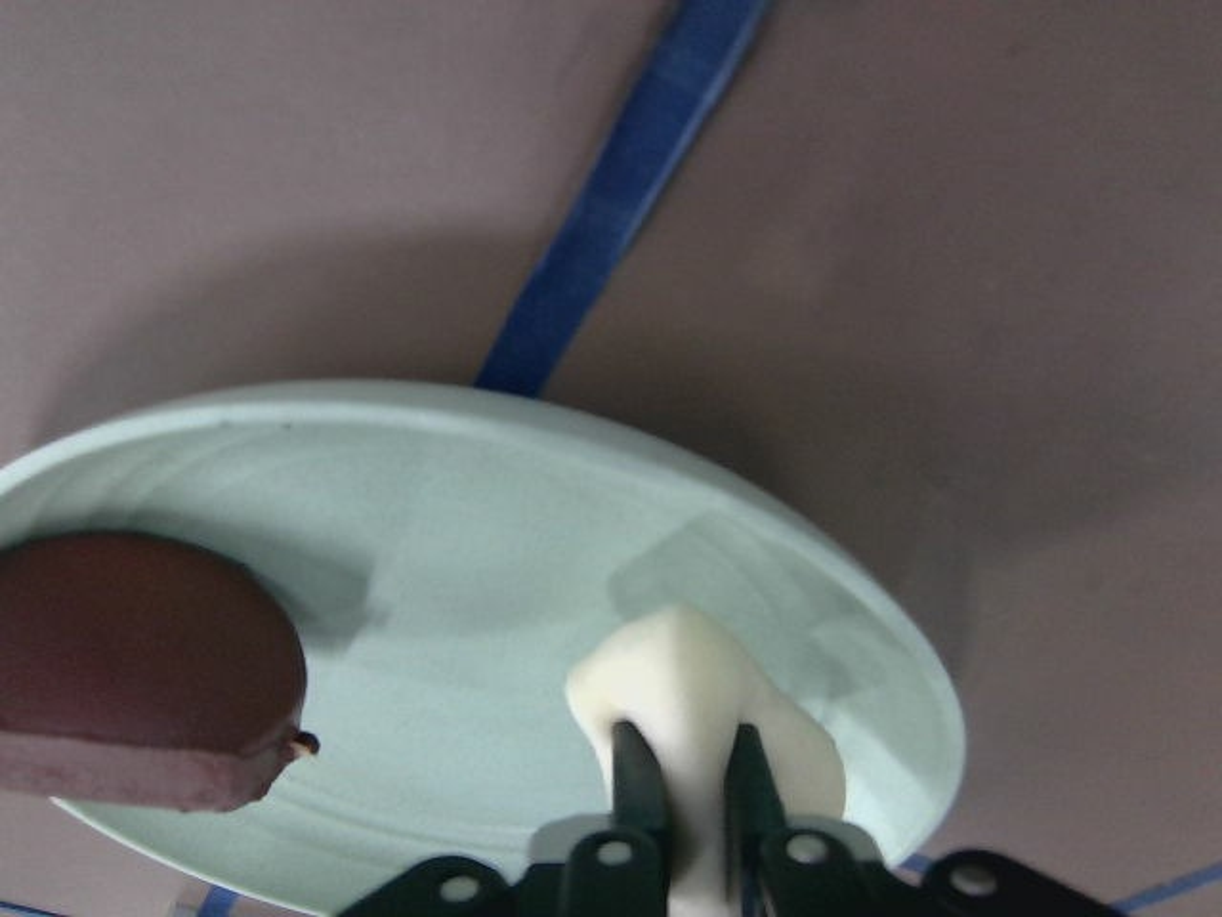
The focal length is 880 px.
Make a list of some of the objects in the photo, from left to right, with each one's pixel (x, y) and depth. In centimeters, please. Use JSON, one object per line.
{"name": "dark brown eraser", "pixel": [140, 669], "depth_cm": 14.6}
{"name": "light green plate", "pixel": [442, 558], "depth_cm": 16.7}

